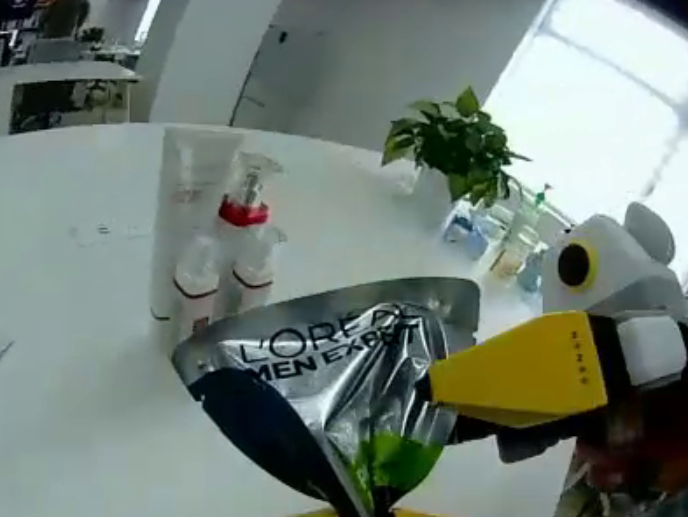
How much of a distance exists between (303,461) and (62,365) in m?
0.265

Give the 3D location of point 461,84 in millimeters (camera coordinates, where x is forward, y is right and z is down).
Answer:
(2240, 757, -1217)

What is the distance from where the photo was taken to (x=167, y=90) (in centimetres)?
217.3

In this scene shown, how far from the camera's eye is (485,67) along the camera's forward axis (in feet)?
6.975

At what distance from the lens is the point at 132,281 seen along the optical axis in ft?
1.146

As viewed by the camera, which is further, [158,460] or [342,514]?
[158,460]

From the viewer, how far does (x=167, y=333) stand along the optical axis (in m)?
0.276

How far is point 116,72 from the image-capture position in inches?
70.80

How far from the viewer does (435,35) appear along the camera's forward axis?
228.1 cm

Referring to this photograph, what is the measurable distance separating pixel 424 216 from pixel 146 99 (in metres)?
2.296

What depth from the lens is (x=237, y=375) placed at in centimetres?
9.7

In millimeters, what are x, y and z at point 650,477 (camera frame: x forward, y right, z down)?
(110, 152, 96)

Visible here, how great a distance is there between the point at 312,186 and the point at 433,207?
1.169 ft

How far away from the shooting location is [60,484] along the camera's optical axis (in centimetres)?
15.4

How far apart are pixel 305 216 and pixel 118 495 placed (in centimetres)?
54.1

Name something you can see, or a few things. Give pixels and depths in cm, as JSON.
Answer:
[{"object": "red collar", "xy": [245, 219], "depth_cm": 27.8}, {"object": "white tube", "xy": [179, 212], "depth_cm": 23.8}, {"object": "potted plant", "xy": [459, 146], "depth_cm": 90.4}]

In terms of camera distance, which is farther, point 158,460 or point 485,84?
point 485,84

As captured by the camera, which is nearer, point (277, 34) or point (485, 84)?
point (485, 84)
